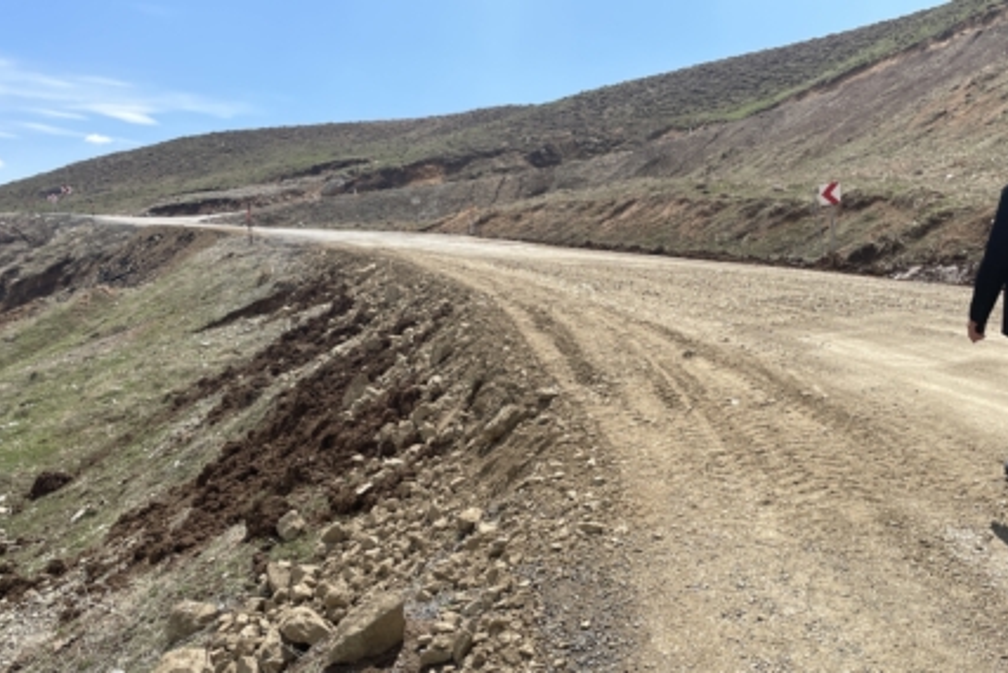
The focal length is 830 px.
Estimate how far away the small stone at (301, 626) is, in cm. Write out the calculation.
Edge pixels: (277, 627), (331, 627)
Physical size: about 32.5 cm
Size in the image = 331 - 277 = 54 px
Depth = focal length * physical size / size in the image = 830 * 32.5 / 54 = 499.5 cm
